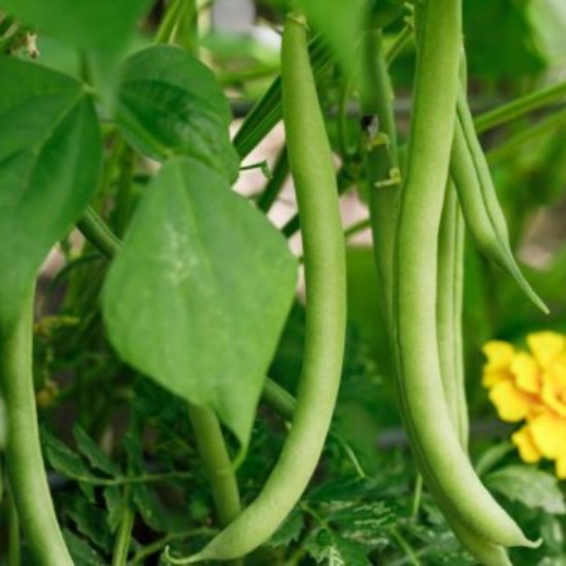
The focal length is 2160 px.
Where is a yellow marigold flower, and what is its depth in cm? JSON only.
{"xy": [557, 402], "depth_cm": 68.7}
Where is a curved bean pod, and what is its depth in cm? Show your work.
Position in the image: (482, 201)
Endpoints: (458, 95), (545, 313)
Apparent span = sqrt((545 - 458)**2 + (313 - 95)**2) = 235 px
Physical span ~ 5.9 cm
Depth = focal length * physical span / apparent span = 2160 * 5.9 / 235 = 54.2 cm
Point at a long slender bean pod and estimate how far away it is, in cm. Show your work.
Position in the image: (379, 162)
Endpoints: (373, 30), (391, 339)
Apparent span = sqrt((391 - 373)**2 + (339 - 30)**2) = 310 px
Physical span ~ 8.3 cm
Depth = focal length * physical span / apparent span = 2160 * 8.3 / 310 = 57.8 cm
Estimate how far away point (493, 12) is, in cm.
78.5
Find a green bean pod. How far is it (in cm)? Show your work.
Position in the image: (452, 313)
Endpoints: (449, 187), (464, 448)
Apparent span = sqrt((464 - 449)**2 + (448 - 187)**2) = 261 px
Physical span ~ 6.8 cm
Depth = focal length * physical span / apparent span = 2160 * 6.8 / 261 = 56.3 cm
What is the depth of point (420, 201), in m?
0.523
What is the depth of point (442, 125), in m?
0.521
